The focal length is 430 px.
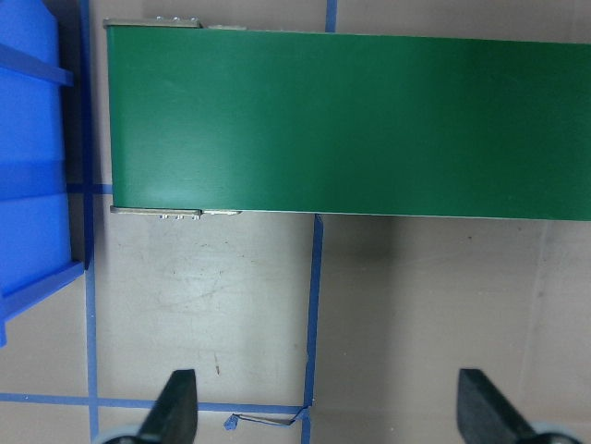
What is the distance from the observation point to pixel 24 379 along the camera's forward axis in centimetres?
47.1

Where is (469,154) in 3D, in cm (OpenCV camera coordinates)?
(14.9, -6.0, 37.1)

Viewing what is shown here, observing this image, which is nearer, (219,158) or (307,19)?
(219,158)

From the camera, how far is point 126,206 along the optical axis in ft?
1.228

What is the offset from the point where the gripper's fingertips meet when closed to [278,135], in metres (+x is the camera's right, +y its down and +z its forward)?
(-0.029, -0.133, 0.207)

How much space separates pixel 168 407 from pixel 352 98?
0.991 ft

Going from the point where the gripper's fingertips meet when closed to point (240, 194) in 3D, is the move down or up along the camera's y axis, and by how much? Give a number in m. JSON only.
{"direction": "up", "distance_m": 0.083}

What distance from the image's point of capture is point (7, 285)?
33.9 cm

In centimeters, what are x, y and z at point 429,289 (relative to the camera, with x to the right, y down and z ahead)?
(14.2, 7.0, 46.1)

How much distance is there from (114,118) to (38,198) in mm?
104

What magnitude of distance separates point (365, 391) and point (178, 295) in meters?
0.232

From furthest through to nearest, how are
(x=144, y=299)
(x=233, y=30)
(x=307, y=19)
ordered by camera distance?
(x=144, y=299)
(x=307, y=19)
(x=233, y=30)

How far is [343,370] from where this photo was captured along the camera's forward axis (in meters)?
0.475

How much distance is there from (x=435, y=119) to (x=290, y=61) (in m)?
0.133

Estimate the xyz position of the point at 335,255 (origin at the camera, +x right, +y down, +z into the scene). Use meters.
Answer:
(0.040, 0.034, 0.454)

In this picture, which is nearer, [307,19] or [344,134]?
[344,134]

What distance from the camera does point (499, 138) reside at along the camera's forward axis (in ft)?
1.214

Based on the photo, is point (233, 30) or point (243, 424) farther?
point (243, 424)

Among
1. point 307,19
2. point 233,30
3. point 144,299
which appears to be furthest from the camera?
point 144,299

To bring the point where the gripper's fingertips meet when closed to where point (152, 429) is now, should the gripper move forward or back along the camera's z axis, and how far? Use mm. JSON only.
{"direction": "back", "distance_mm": 50}

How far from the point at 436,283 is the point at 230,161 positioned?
10.03 inches

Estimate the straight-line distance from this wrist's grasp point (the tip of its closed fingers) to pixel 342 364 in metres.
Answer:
0.330

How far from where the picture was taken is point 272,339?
0.468 meters

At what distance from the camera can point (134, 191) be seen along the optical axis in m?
0.373

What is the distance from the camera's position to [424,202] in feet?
1.231

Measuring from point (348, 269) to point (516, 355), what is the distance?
0.700 feet

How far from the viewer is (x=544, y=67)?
0.362 meters
